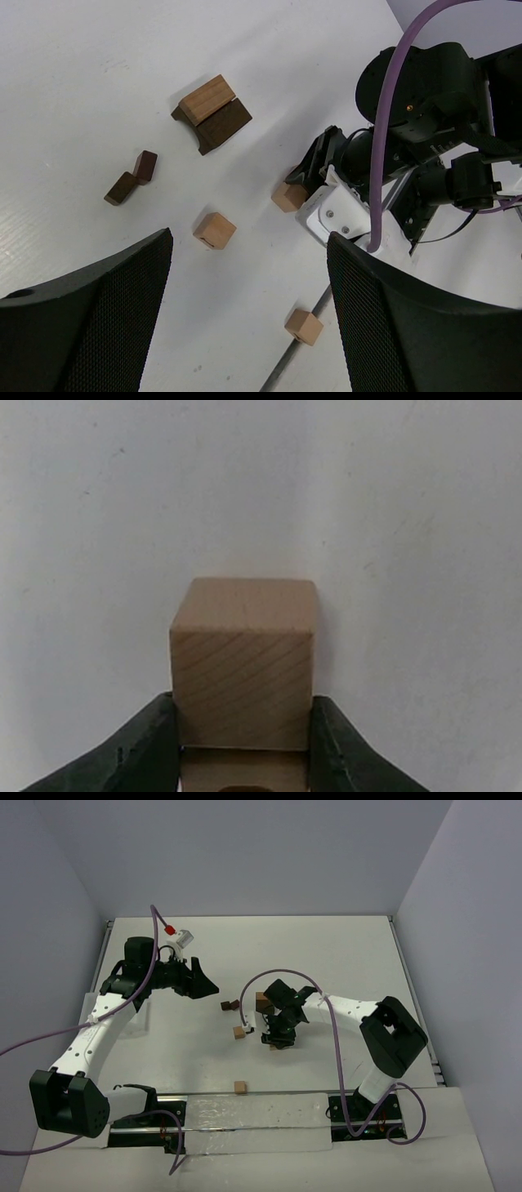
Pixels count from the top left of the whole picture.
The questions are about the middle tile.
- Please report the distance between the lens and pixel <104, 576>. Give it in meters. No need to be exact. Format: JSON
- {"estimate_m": 0.15}
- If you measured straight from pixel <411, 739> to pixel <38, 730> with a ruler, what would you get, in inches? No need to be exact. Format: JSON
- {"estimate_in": 4}
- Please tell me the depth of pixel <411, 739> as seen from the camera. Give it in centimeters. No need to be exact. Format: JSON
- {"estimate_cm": 17}
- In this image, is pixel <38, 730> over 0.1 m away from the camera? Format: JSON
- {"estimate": true}
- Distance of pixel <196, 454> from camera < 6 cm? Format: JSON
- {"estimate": false}
